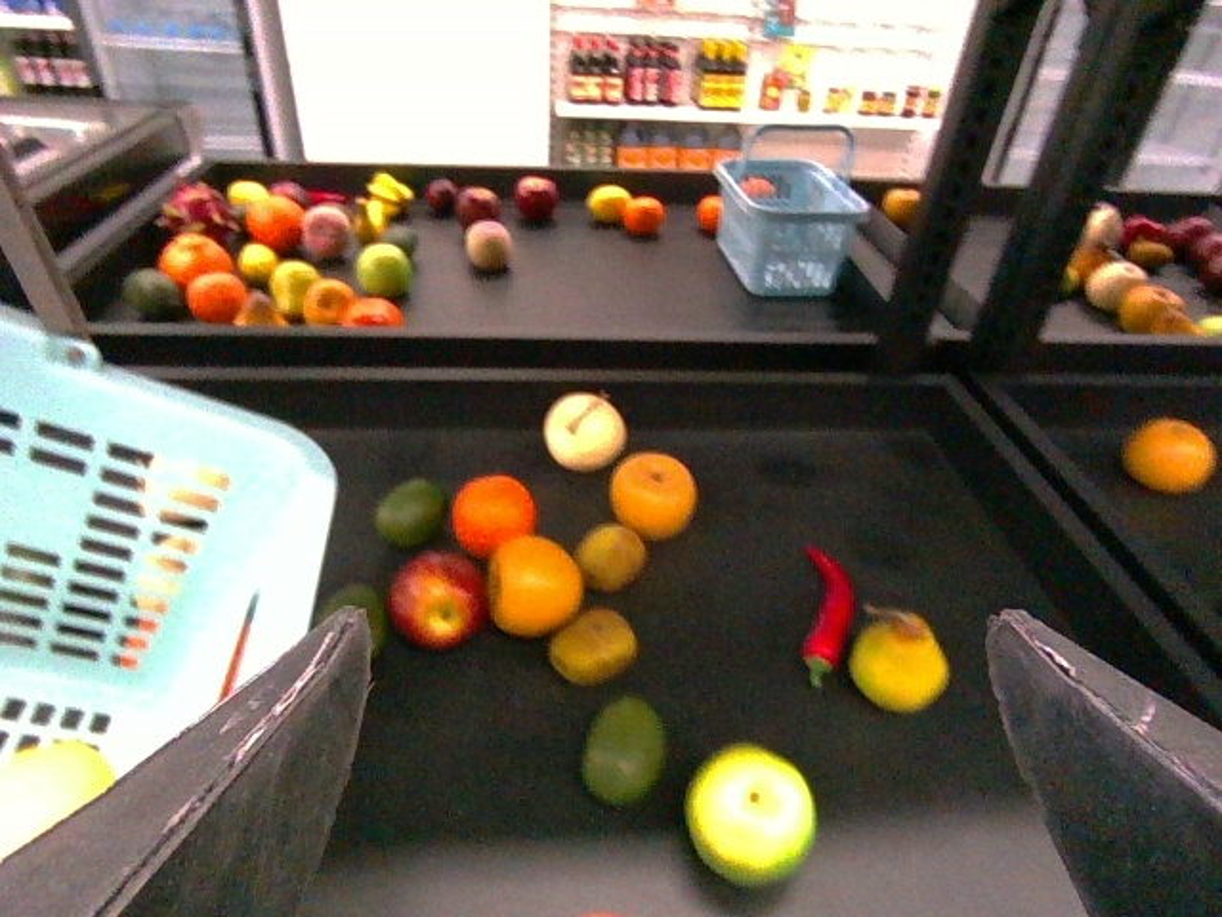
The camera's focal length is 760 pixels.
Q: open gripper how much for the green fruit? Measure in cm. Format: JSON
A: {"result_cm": 6.0}
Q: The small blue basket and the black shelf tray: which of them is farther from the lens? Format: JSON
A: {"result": "small blue basket"}
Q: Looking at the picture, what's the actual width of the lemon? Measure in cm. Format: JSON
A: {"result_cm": 8.0}
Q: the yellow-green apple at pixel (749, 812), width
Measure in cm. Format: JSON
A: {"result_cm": 8.6}
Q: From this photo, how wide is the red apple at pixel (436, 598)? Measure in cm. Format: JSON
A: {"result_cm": 8.0}
